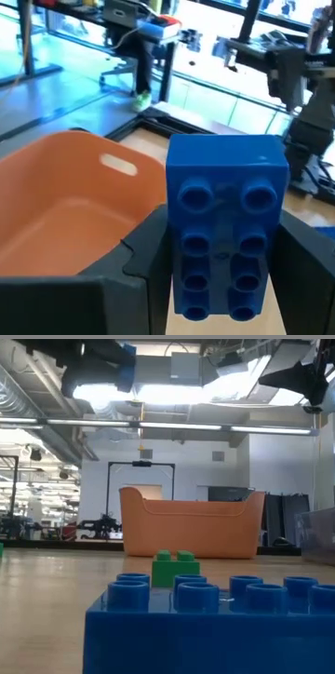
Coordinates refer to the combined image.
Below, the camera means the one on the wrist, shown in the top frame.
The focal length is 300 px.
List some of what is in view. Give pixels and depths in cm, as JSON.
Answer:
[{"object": "blue block", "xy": [225, 228], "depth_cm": 8.7}]

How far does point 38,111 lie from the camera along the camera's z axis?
253.4 cm

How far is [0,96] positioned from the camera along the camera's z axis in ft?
8.578

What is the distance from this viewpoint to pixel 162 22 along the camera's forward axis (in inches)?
79.39

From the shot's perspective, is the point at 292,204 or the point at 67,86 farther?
the point at 67,86

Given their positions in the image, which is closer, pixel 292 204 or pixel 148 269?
pixel 148 269

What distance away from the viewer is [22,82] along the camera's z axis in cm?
289.8

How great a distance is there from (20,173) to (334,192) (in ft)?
1.943

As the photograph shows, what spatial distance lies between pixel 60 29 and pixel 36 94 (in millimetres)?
1666

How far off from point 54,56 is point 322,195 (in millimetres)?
3630

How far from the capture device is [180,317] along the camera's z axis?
37.1cm

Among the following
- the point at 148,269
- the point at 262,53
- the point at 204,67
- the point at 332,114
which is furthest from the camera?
the point at 204,67

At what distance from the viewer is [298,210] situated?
588 millimetres

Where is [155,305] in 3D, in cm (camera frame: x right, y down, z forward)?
(-0.3, 3.3, 7.3)

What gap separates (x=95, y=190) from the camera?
0.489 meters

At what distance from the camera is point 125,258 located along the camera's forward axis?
0.069 m

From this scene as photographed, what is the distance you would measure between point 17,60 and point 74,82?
2.303 ft

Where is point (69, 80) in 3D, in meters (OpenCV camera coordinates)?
(-0.972, -0.876, 3.118)
